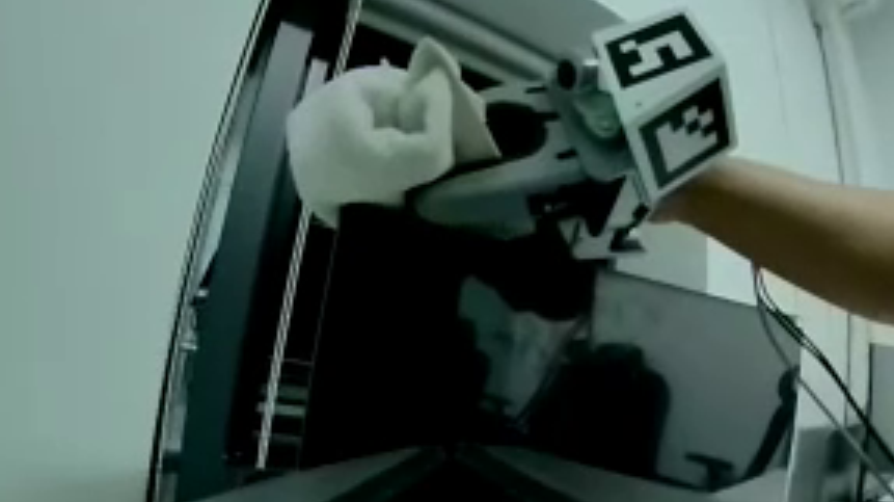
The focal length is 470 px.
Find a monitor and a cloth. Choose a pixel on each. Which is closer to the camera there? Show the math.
Monitor: pixel (699, 372), depth ≈ 39.1 cm
Cloth: pixel (366, 129), depth ≈ 22.5 cm
Depths: 22.5 < 39.1
Answer: cloth
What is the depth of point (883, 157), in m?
1.513
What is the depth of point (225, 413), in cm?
60.4
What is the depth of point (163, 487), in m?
0.514
